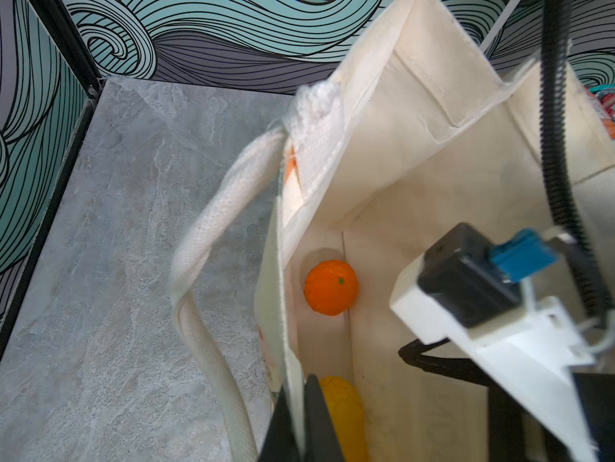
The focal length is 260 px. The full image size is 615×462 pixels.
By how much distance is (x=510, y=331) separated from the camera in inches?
3.77

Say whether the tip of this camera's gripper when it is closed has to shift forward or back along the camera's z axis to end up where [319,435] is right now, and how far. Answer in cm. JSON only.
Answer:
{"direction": "back", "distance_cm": 2.8}

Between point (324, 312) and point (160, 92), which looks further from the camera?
point (160, 92)

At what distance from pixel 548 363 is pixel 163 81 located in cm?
62.4

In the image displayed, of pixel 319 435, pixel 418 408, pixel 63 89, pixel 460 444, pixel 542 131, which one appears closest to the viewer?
pixel 319 435

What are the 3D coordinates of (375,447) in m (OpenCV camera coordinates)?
(0.074, 0.221, 0.281)

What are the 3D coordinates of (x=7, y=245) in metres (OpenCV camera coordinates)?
(-0.411, 0.018, 0.337)

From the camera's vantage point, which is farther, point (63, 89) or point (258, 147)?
point (63, 89)

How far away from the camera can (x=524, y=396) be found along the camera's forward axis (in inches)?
4.09

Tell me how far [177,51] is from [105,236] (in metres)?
0.35

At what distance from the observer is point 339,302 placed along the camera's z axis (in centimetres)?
33.2

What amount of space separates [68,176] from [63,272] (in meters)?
0.15

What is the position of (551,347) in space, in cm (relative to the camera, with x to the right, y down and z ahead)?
(9.0, 4.0, 9.8)

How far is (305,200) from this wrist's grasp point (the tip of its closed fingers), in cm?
6.4

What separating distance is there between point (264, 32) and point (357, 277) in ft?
1.43

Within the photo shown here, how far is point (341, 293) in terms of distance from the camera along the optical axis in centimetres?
33.1

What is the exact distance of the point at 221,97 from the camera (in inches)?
19.82

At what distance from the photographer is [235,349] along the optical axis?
0.33 metres

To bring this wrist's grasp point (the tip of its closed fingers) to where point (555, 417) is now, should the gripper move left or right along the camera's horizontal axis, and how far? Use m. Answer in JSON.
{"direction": "right", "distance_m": 0.100}

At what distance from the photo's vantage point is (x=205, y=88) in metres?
0.50

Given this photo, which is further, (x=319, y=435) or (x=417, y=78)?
(x=417, y=78)

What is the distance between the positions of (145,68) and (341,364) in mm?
602

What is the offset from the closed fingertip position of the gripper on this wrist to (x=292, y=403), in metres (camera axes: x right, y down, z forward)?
(0.000, -0.008, -0.022)

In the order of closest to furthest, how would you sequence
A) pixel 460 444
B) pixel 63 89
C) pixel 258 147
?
pixel 258 147
pixel 460 444
pixel 63 89

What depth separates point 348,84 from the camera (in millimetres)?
108

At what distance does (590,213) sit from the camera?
16.7 cm
